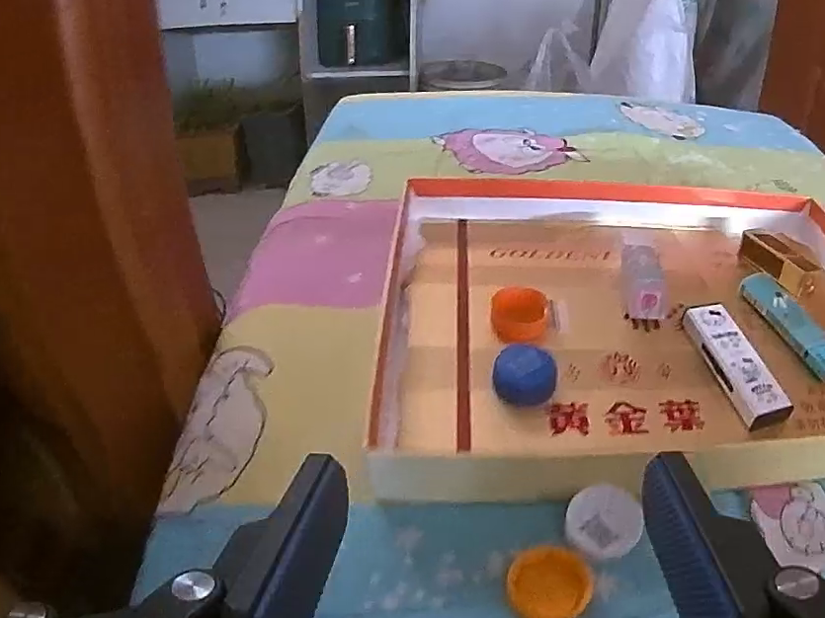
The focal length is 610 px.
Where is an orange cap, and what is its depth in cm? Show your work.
Position in the image: (519, 311)
Edge pixels: (490, 314), (550, 314)
Size in the image = 550 - 490 = 60 px
True size ≈ 3.2 cm
Distance from the camera = focal length × true size / size in the image = 610 × 3.2 / 60 = 32.5 cm
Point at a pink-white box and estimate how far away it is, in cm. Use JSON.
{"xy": [642, 281], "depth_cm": 31.2}
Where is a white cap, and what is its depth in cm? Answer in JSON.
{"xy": [604, 520], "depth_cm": 22.0}
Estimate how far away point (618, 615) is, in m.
0.198
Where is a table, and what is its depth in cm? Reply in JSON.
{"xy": [357, 604], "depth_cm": 19.5}
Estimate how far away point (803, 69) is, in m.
0.958
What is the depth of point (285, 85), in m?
1.837
